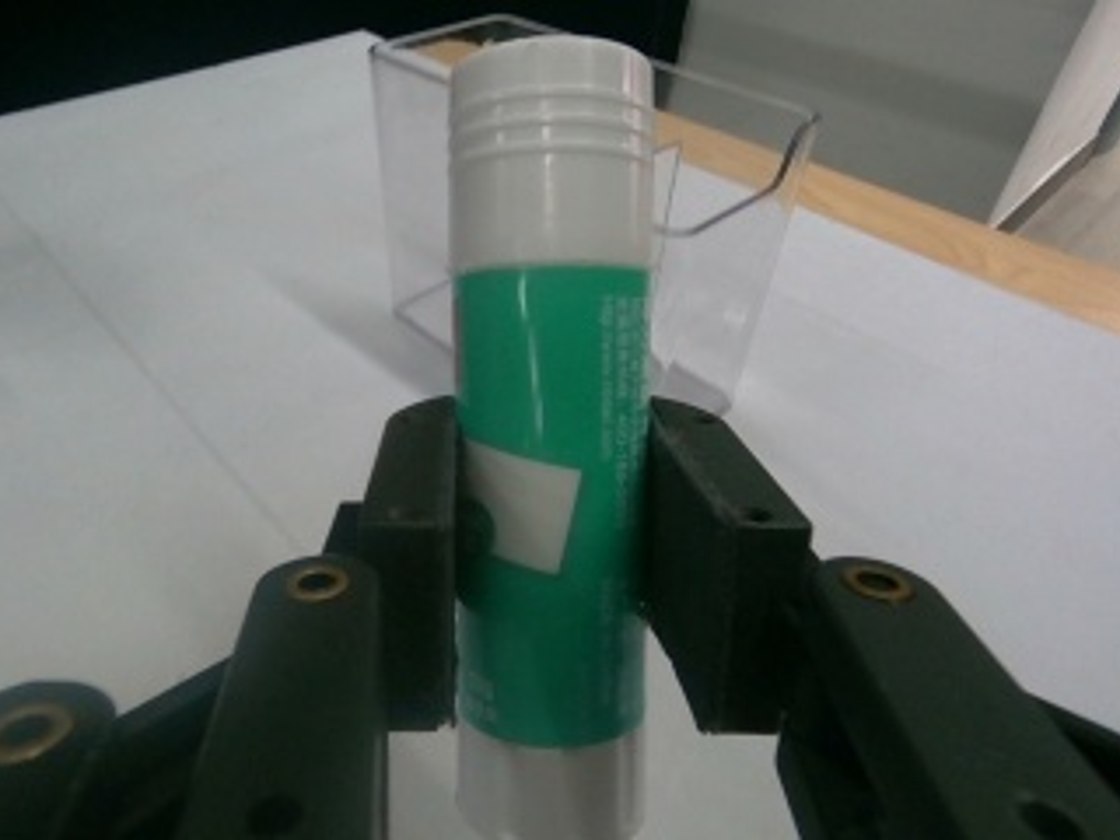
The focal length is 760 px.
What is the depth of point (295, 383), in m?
0.27
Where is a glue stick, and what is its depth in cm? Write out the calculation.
Location: (551, 96)
Edges: (463, 437), (645, 437)
Apparent size = 645 - 463 = 182 px
Actual size ≈ 2.2 cm
Depth = focal length * actual size / apparent size = 760 * 2.2 / 182 = 9.2 cm
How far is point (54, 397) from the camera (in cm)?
26.9
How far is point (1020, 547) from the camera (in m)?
0.22
